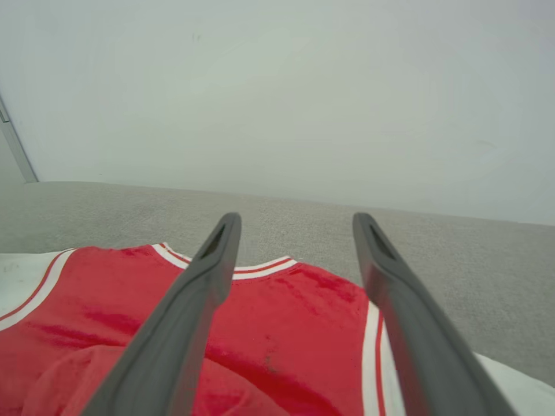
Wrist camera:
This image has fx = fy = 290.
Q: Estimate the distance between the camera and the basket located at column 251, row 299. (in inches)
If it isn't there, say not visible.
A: not visible
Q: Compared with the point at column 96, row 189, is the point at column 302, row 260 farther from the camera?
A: no
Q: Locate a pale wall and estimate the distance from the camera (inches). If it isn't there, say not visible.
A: column 294, row 86, 21.5 inches
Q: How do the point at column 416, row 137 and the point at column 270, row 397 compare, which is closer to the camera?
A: the point at column 270, row 397
